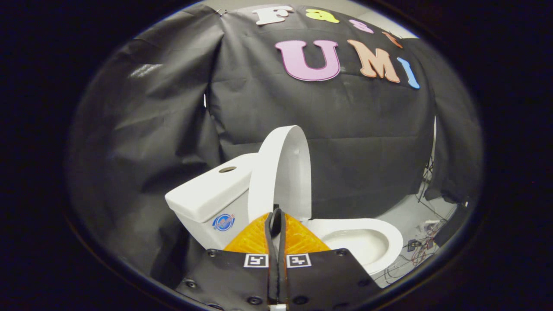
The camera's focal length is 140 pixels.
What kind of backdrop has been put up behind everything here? Black cloth with colourful letters
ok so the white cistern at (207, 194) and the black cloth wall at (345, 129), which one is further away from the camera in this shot The black cloth wall
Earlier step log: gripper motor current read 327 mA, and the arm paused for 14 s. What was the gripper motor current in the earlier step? 327 mA
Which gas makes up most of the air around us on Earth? Nitrogen
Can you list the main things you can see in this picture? Toilet, gripper, black cloth, colourful letters, cables
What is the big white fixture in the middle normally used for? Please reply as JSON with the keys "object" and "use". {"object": "toilet", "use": "disposing of human waste by flushing it away"}
